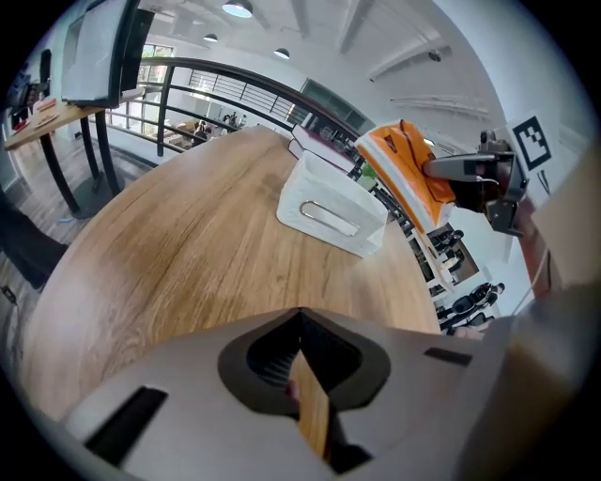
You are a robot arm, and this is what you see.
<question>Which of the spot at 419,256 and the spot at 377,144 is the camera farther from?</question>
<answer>The spot at 419,256</answer>
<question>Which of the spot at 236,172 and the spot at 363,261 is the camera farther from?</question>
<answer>The spot at 363,261</answer>
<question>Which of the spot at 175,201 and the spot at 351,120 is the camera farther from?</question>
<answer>The spot at 351,120</answer>
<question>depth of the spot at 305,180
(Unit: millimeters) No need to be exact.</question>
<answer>194 mm</answer>
